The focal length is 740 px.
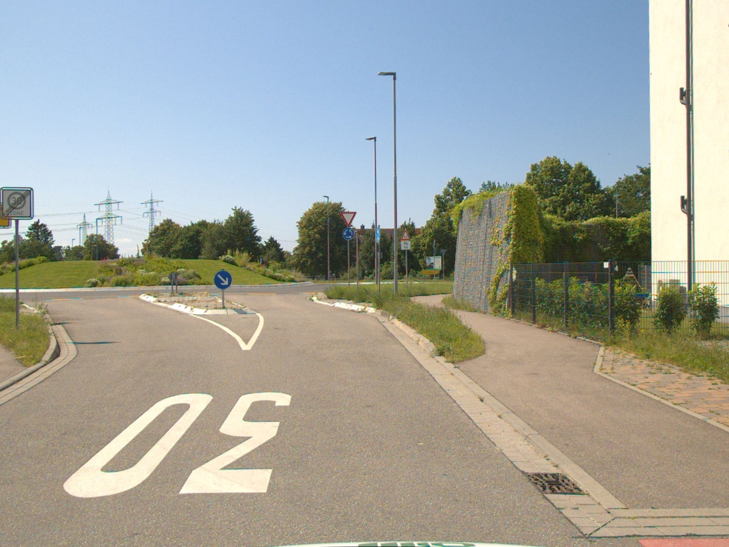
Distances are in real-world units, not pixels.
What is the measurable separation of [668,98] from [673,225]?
11.3 feet

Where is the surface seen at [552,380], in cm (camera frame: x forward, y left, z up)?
(994, -256, -138)

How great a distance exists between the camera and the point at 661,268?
2137cm

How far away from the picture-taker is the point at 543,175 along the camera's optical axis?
73.4 meters

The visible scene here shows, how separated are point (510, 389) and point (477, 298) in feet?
55.0

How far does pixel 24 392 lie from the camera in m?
9.74

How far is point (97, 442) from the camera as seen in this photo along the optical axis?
675cm

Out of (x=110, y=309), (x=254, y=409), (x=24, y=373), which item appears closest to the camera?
(x=254, y=409)

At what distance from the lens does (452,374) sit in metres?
10.6

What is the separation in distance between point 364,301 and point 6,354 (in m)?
15.8

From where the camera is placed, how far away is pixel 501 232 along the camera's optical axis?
75.9 ft

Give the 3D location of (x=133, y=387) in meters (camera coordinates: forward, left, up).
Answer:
(9.80, 3.05, -1.43)

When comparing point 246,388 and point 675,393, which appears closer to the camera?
point 675,393

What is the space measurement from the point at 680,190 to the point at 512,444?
1573 centimetres

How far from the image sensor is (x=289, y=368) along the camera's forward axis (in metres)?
11.2

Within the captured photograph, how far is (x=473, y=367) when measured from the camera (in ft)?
36.7

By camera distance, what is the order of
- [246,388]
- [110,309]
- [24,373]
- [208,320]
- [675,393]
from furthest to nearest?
[110,309]
[208,320]
[24,373]
[246,388]
[675,393]

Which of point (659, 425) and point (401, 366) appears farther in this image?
point (401, 366)

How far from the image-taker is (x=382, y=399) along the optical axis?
8716mm

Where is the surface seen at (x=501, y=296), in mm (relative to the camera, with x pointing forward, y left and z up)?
(22352, -4187, -648)

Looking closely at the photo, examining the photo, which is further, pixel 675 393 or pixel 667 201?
pixel 667 201

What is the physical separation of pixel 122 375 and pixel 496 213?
15516 mm

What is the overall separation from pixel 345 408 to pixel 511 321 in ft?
40.7
